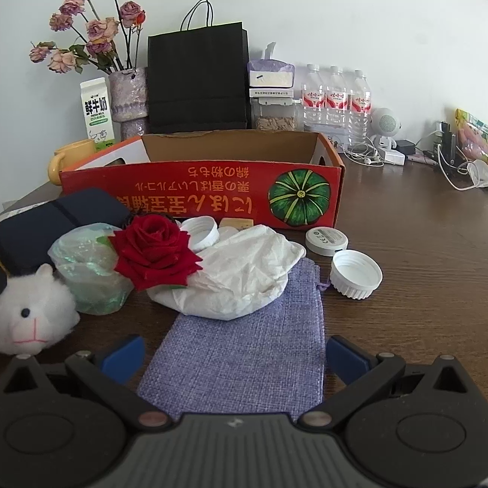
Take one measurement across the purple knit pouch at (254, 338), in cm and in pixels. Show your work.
Physical size ≈ 9.9 cm
Edges: (164, 338), (323, 338)
Apparent size = 323 − 164 = 159 px
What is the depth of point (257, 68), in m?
0.50
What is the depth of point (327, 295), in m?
0.20
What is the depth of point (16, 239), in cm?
16.8
